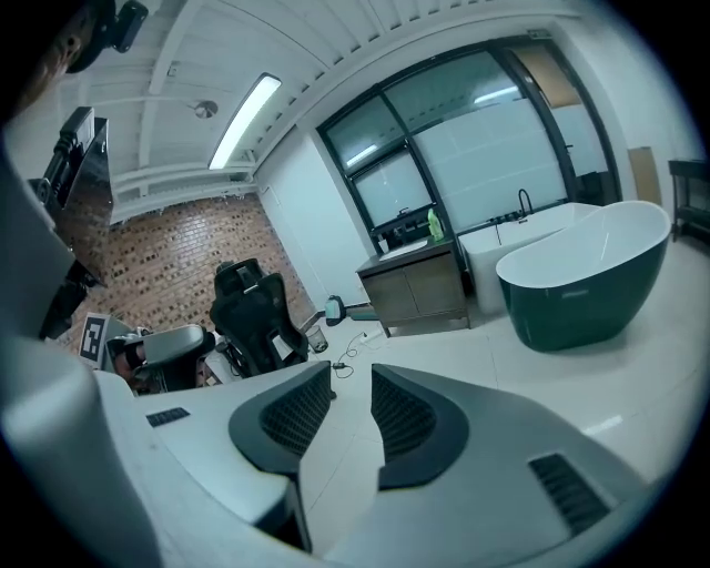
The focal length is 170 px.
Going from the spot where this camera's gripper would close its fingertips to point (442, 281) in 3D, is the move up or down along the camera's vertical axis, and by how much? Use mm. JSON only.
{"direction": "up", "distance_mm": 51}

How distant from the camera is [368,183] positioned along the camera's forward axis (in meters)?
1.940

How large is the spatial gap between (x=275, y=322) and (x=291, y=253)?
179.8 cm

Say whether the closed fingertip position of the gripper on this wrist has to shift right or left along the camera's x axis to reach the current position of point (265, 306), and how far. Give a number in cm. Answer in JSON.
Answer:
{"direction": "left", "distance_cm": 52.2}

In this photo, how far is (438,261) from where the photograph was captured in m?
1.089

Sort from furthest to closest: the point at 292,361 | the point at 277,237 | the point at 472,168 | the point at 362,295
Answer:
the point at 277,237 → the point at 362,295 → the point at 472,168 → the point at 292,361

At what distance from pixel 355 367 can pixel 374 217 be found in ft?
5.833

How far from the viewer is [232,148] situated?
1.211 meters

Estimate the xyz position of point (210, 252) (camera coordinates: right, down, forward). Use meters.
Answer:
(-1.735, -0.350, 1.681)

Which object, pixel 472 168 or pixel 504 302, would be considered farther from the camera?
pixel 472 168

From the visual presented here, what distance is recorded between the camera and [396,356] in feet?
4.271

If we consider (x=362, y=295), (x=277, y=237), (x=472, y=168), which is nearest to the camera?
(x=472, y=168)

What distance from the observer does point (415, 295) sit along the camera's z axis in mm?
1280

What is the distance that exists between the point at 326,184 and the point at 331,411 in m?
2.240

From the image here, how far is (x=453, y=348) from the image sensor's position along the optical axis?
109.0 cm

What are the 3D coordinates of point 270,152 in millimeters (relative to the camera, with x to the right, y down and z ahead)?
(-1174, -1849, 1920)

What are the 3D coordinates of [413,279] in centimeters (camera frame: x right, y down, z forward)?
(46.7, -1.4, 123.0)

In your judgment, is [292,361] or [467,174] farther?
[467,174]

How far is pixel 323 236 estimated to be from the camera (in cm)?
216.9

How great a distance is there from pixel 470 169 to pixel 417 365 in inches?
79.77

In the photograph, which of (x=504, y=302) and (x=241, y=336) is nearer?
(x=241, y=336)

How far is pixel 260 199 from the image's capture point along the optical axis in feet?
7.911

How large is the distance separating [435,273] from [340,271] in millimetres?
1389

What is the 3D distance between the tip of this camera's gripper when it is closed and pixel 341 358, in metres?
1.663

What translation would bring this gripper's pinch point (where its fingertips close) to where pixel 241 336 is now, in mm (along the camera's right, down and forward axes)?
(-635, 272, 739)

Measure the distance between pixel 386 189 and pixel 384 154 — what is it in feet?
1.341

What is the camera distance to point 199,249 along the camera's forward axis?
5.155 feet
